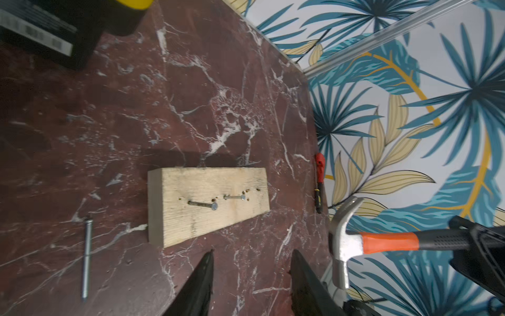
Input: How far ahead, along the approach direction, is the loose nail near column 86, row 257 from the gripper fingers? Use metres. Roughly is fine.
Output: 0.05
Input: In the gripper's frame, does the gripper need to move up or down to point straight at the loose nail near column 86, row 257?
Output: down
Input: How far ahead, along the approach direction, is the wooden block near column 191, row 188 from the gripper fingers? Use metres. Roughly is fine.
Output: 0.12
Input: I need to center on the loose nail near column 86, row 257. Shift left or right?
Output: left
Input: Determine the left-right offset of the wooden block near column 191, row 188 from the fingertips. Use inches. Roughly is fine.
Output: 3 to the left
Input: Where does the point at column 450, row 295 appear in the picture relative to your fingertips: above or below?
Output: below
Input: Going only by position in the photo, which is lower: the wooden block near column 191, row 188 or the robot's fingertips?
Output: the robot's fingertips
